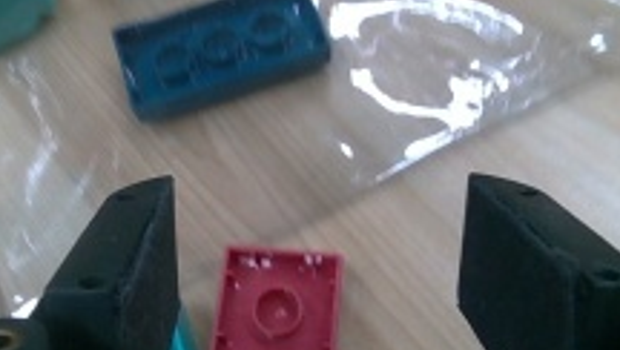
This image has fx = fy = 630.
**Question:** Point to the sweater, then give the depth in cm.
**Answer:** I can't find the sweater in this picture.

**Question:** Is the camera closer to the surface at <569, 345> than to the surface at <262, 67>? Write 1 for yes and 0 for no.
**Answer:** 1

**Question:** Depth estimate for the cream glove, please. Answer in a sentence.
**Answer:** I'd need a view that shows the cream glove, and this one doesn't.

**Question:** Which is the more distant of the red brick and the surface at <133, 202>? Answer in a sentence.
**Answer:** The red brick, it's more distant.

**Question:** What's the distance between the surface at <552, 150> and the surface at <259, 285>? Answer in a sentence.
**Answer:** I'd say 9.4 cm.

